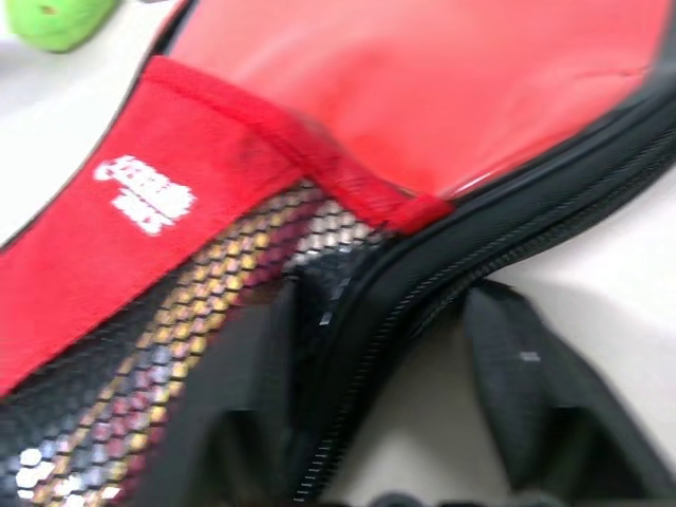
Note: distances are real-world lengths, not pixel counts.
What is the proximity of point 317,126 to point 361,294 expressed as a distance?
0.143ft

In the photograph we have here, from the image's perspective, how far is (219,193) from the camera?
0.327 feet

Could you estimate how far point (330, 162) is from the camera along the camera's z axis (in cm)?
9.6

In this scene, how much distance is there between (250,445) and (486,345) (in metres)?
0.04

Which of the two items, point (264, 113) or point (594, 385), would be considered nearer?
point (594, 385)

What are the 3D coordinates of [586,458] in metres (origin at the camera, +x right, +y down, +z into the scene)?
(0.038, 0.031, 0.062)

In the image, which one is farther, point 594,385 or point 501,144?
point 501,144

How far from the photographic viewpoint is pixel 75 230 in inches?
4.26

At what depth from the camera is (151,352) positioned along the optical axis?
9.1 cm

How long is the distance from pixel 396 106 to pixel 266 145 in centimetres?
3.4

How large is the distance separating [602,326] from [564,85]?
5.6 centimetres

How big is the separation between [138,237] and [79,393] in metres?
0.04

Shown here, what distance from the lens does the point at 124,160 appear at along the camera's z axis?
112 mm

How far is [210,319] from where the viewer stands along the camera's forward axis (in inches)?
3.57

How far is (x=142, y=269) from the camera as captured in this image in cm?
9.8

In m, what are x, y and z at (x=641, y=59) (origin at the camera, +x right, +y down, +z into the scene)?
(0.069, -0.043, 0.092)

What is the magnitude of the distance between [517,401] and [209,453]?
49 millimetres

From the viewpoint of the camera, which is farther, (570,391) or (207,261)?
(207,261)

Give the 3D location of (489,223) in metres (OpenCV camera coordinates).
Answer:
(0.032, -0.006, 0.085)

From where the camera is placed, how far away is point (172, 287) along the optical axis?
95mm

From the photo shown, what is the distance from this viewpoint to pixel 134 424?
0.09 metres
